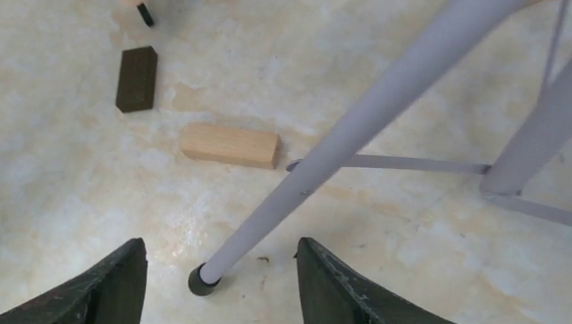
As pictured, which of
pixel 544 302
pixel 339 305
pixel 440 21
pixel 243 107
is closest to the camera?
pixel 339 305

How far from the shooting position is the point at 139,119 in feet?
1.222

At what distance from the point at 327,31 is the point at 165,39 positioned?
0.491ft

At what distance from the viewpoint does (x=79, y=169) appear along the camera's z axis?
14.13 inches

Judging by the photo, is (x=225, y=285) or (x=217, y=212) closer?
(x=225, y=285)

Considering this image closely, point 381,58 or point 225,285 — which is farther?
point 381,58

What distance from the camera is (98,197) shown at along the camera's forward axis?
0.345m

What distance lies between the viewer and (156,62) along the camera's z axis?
392mm

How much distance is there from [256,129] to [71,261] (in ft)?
0.596

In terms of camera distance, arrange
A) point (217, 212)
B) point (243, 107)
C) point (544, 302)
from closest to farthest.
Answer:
point (544, 302) → point (217, 212) → point (243, 107)

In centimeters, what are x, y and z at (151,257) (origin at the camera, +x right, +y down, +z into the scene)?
(-10.2, 7.2, 31.7)

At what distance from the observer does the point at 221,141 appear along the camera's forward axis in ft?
1.103

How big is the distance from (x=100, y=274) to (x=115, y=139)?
0.950ft

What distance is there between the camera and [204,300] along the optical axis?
0.299 meters

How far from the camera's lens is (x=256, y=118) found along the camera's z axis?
356mm

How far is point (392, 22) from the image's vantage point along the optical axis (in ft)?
1.237

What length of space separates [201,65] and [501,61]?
238mm

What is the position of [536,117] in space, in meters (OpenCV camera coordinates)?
(0.107, -0.019, 0.202)

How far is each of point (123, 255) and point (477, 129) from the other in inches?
11.05

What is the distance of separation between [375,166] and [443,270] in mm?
84

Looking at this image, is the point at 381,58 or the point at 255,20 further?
the point at 255,20

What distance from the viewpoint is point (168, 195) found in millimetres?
337

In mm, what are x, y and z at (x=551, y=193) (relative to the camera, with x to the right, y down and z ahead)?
(170, 21, 302)
